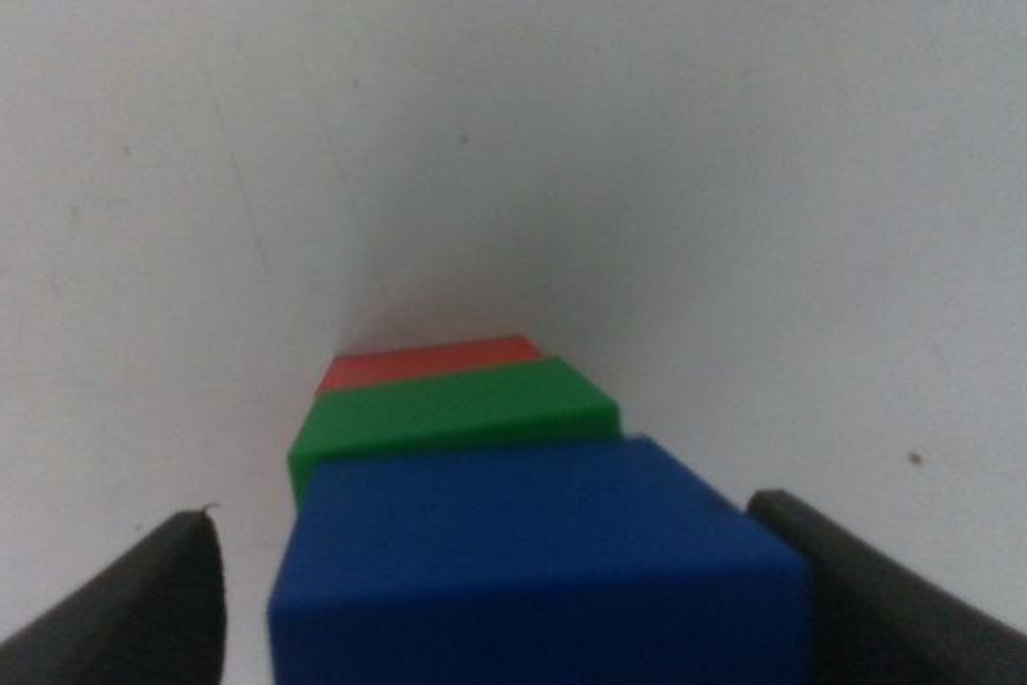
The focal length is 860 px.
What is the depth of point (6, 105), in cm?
21.4
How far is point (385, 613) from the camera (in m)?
0.090
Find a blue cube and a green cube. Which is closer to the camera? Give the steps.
Blue cube: pixel (546, 564), depth ~ 9.5 cm
Green cube: pixel (522, 402), depth ~ 15.4 cm
Compare the depths: 9.5 < 15.4
Closer to the camera: blue cube
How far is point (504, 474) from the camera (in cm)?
12.4
